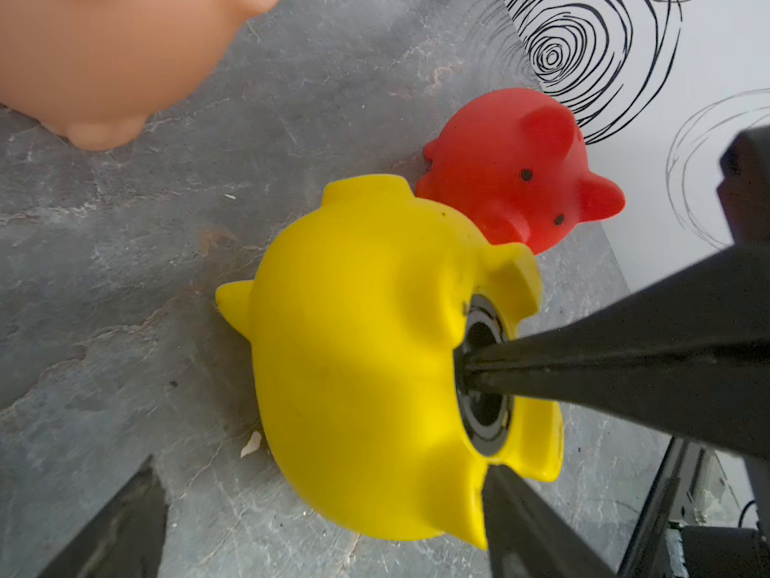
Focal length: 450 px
If columns are counted from the image's right edge, is the red piggy bank seen at 510,173's column number minus the yellow piggy bank seen at 381,287's negative or positive? Answer: Negative
Suppose the picture were reflected as in a mirror. Where would the gripper sit relative to the red piggy bank seen at 510,173, left or right? Answer: Right
If the red piggy bank seen at 510,173 and the yellow piggy bank seen at 381,287 swapped places, would the red piggy bank seen at 510,173 look bigger to the camera afterward? Answer: Yes
Suppose the photo is turned upside down. Does the red piggy bank seen at 510,173 end up nearer the top than the yellow piggy bank seen at 381,287? Answer: No
